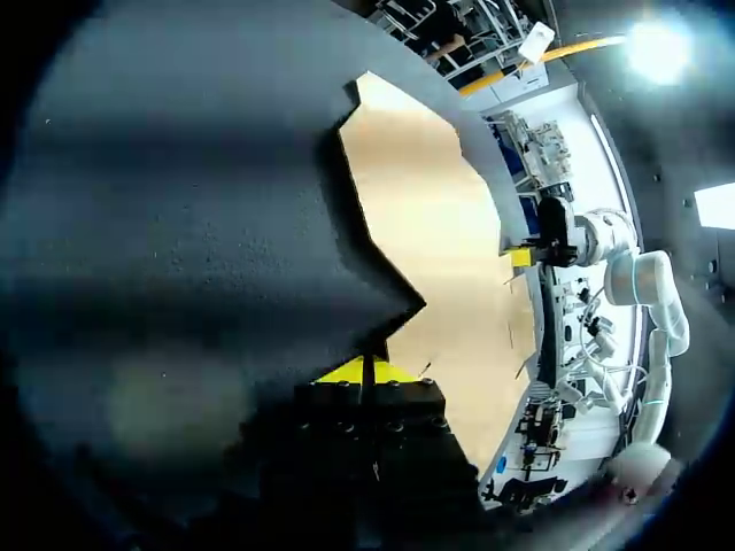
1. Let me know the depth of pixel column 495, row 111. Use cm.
320.4 cm
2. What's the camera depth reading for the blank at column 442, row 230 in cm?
17.2 cm
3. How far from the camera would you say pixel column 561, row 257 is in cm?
27.5 cm
